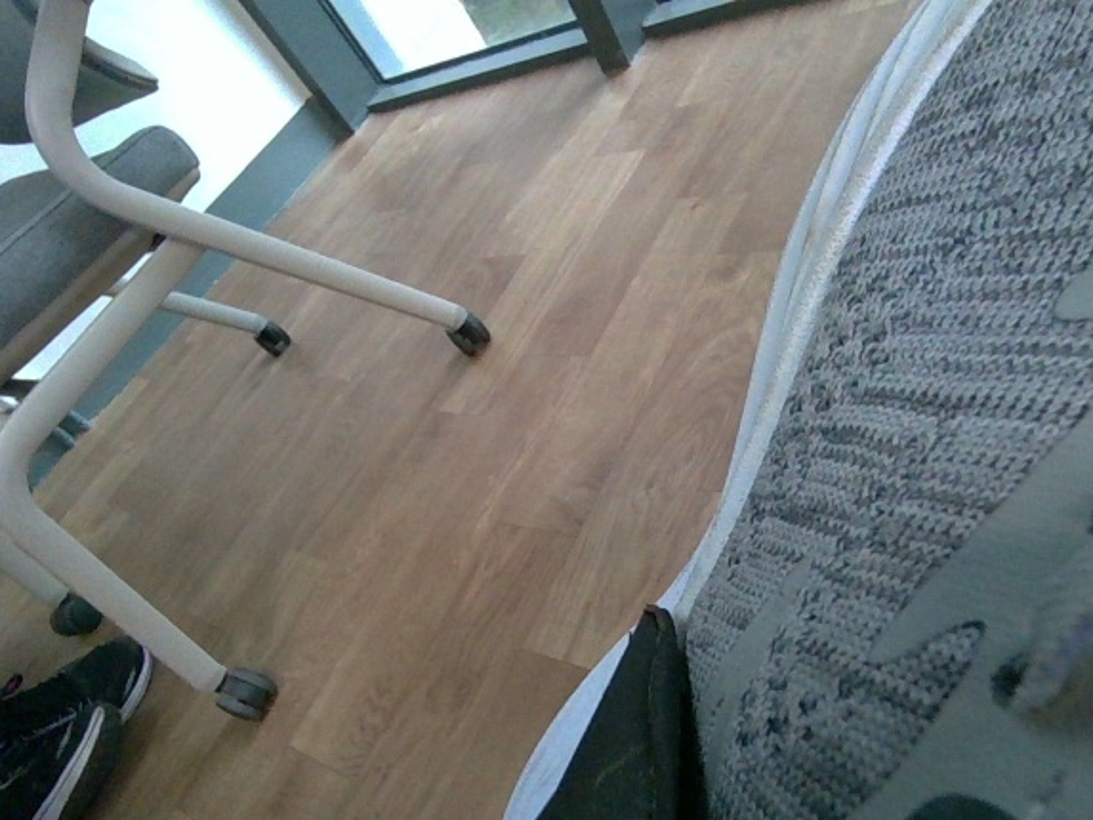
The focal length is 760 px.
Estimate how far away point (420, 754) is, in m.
0.668
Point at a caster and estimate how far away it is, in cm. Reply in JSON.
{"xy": [248, 695], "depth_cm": 77.8}
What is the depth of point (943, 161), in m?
0.087
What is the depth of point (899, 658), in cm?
6.5
